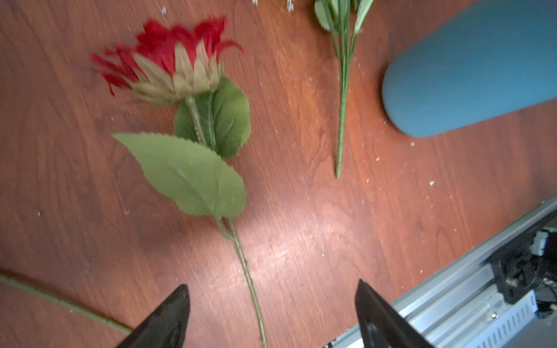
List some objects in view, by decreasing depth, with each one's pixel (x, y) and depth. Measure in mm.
- green flower stem: [347, 45], 192 mm
- green flower stem: [190, 102], 154 mm
- blue vase: [496, 58], 139 mm
- red artificial flower: [166, 65], 117 mm

